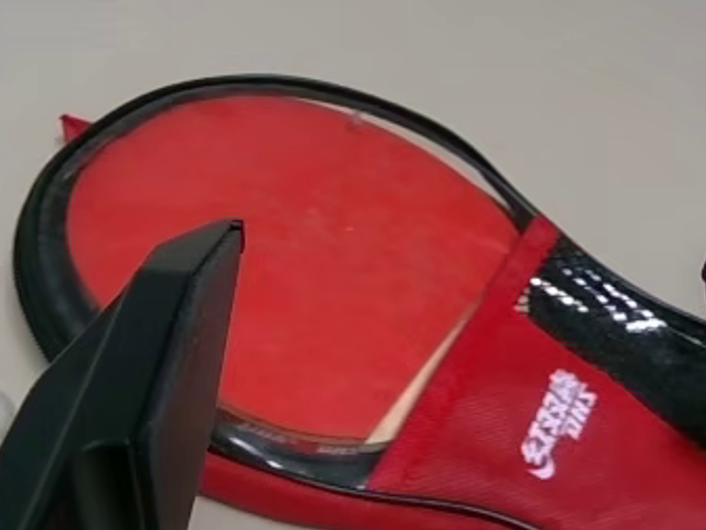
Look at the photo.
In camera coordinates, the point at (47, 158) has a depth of 288 millimeters.
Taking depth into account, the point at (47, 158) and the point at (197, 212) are 55 millimeters apart.
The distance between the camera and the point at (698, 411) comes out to 264 millimeters.
